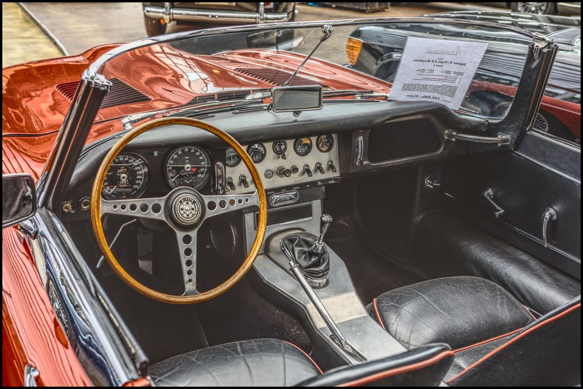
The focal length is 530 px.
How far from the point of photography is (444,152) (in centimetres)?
277

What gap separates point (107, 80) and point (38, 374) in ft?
2.67

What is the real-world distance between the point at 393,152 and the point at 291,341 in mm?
1090

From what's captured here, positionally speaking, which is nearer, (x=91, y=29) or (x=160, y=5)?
(x=160, y=5)

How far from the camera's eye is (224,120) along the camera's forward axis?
7.27ft

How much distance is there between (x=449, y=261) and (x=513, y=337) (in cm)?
136

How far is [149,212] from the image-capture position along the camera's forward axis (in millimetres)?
1872

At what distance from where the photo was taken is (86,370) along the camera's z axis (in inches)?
48.0

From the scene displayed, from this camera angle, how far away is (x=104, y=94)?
1.52m

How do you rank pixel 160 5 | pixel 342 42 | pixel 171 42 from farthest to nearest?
pixel 160 5 > pixel 342 42 > pixel 171 42

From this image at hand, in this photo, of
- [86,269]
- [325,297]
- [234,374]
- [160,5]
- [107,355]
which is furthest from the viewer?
[160,5]

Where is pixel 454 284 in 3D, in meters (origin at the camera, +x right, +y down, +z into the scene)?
(0.72, 0.40, 2.34)

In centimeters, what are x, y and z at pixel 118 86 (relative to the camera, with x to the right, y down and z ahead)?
(-76, -47, 234)

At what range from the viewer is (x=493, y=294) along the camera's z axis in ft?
7.59

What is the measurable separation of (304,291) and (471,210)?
1.13 meters

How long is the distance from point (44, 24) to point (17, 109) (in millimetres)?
7101

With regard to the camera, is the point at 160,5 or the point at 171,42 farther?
the point at 160,5

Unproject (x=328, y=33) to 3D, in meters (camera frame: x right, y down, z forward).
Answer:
(0.16, -0.71, 2.33)

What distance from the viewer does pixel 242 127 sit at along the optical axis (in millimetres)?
2201

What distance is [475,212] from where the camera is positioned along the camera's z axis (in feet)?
9.54

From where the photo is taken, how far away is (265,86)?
8.03 feet

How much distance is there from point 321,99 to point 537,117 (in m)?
1.15

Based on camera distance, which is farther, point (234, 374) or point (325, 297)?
point (325, 297)
